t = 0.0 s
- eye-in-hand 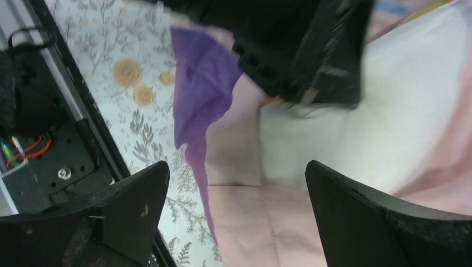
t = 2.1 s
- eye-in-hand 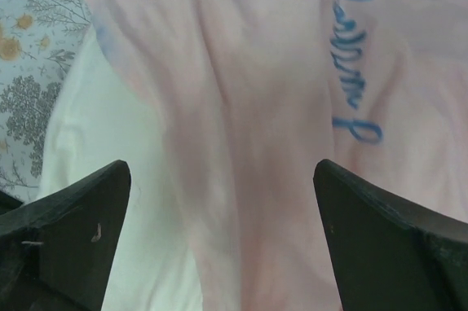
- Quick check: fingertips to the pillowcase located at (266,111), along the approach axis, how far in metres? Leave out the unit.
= 0.055
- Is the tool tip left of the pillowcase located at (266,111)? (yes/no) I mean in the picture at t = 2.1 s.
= yes
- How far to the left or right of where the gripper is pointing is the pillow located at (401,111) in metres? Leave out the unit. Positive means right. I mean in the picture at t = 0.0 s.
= 0.129
